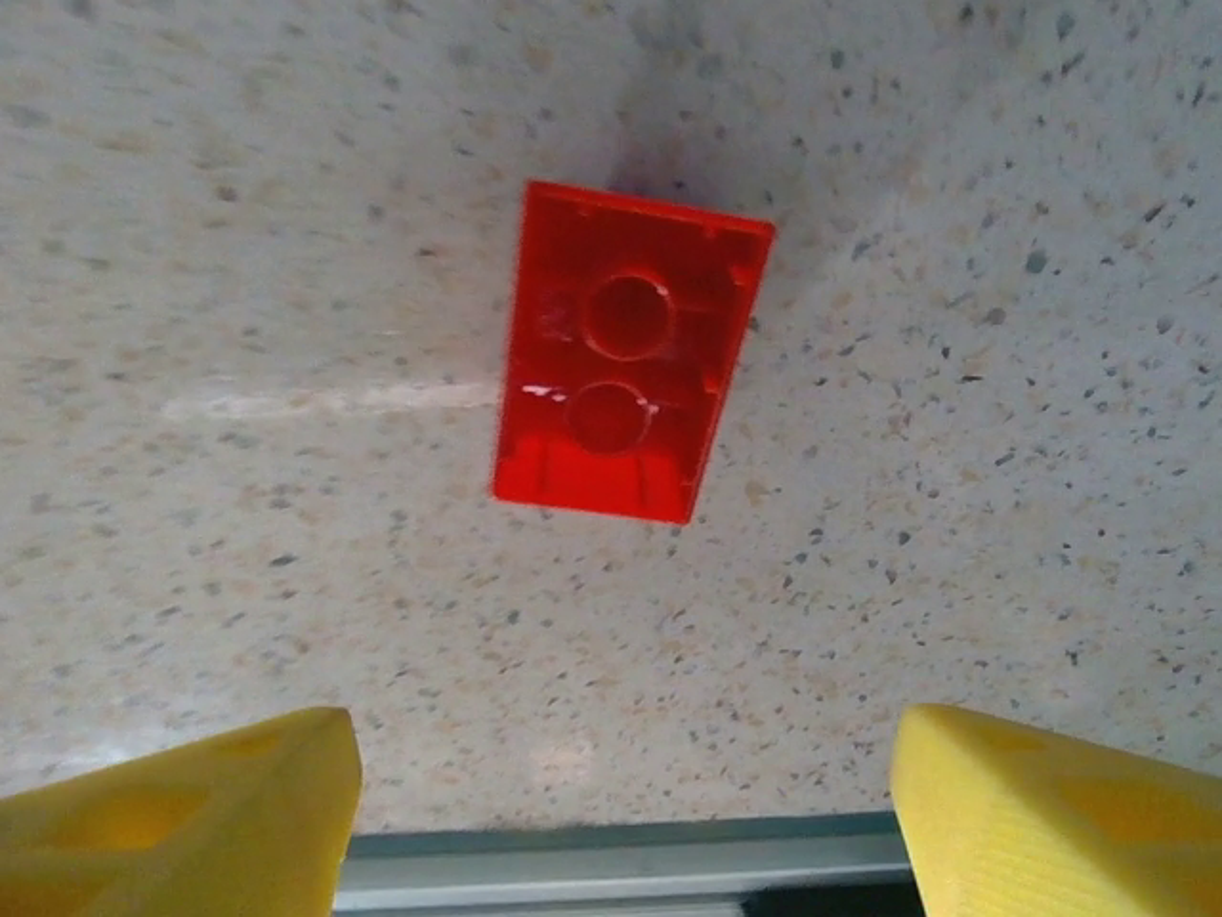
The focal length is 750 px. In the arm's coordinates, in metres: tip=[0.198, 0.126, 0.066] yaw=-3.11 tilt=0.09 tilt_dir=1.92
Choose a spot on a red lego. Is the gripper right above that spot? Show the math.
Red lego: at (638, 287)
Going straight down, the gripper lands at: (613, 489)
Error right in the image ≈ 0.003 m
Error up in the image ≈ 0.046 m
Image right, in the arm's axes = (cos(yaw), sin(yaw)) = (cos(-3.11), sin(-3.11)) = (-1.000, -0.032)
Image up, in the arm's axes = (-sin(yaw), cos(yaw)) = (0.032, -1.000)
Move = error right × image right + error up × image up = 0.003 × (-1.000, -0.032) + 0.046 × (0.032, -1.000) = (-0.002, -0.046) m
Goal = tip + move = (0.198, 0.126) + (-0.002, -0.046) = (0.196, 0.080) m
Distance to move = √((-0.002)² + (-0.046)²) = 0.046 m
Lined up (within 0.02 m)? 0.046 ≥ 0.02, so no
